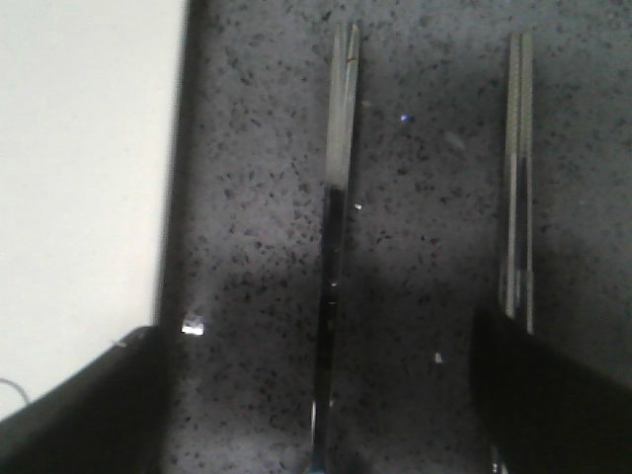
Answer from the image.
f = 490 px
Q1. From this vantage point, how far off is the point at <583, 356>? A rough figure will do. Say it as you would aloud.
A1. Fifteen centimetres.

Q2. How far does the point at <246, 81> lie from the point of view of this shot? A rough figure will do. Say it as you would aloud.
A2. Sixteen centimetres.

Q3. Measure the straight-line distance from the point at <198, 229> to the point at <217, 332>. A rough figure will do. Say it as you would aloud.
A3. Three centimetres.

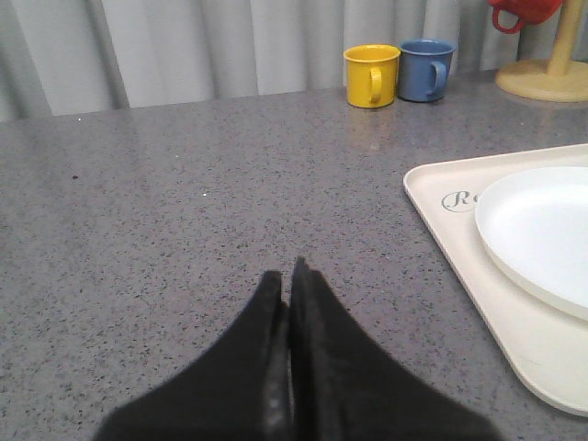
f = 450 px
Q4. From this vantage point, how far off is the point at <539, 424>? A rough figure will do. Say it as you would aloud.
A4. Twenty-four centimetres.

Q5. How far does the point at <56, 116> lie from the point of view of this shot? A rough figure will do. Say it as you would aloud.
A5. Seventy centimetres.

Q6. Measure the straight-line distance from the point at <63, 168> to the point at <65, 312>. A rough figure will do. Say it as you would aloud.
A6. Twenty-six centimetres.

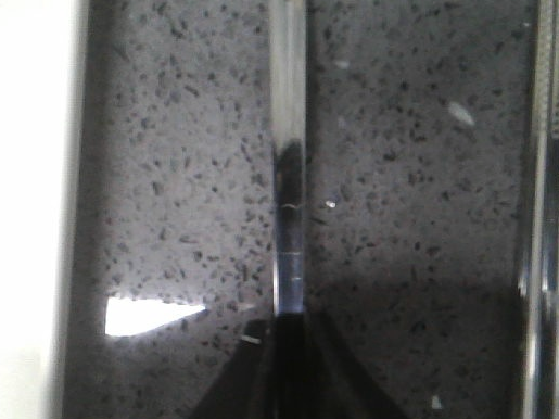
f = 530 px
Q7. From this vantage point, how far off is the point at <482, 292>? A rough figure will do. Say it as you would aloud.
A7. Thirteen centimetres.

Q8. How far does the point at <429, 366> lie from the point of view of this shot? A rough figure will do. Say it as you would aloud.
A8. Thirteen centimetres.

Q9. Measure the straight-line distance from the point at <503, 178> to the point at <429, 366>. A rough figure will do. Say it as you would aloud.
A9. Five centimetres.

